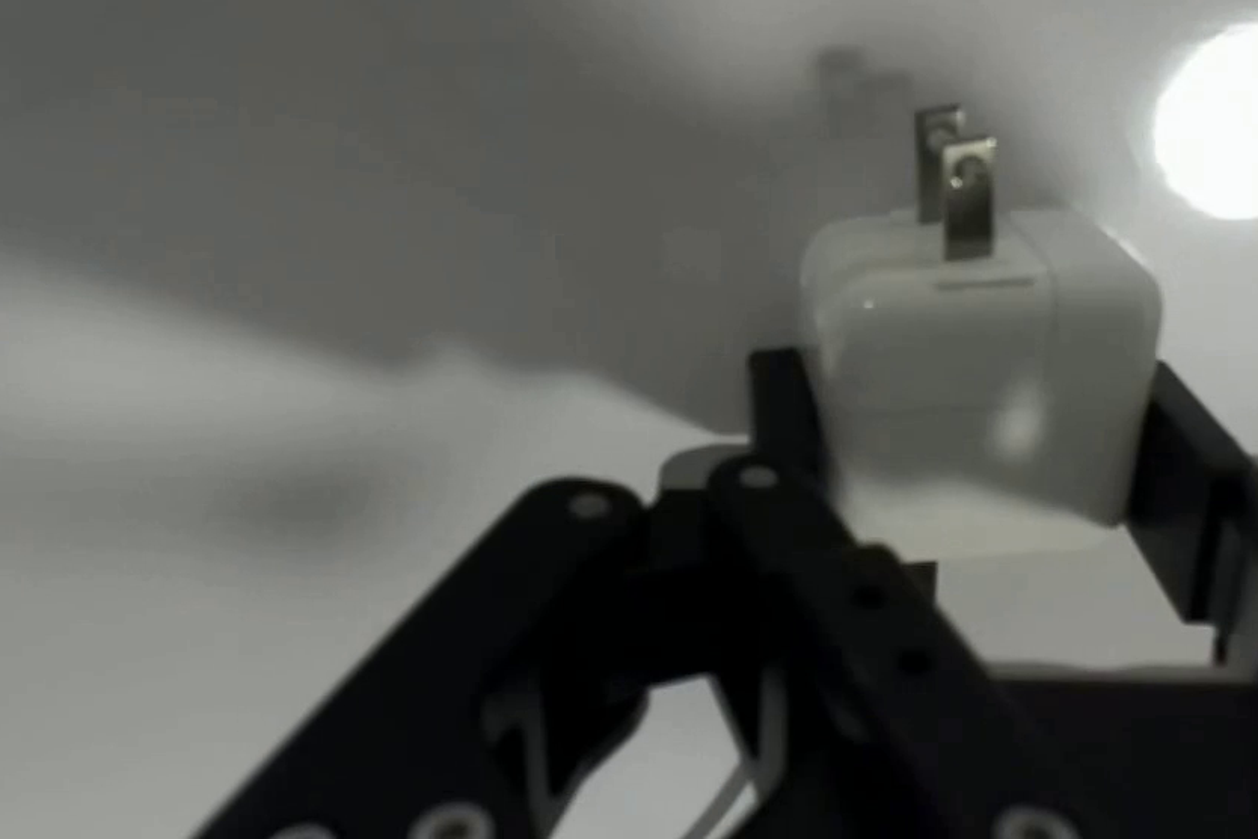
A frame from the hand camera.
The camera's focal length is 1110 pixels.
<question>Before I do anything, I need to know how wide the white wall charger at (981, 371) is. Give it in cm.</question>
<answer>4.5</answer>
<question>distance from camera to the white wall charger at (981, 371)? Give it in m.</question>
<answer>0.141</answer>
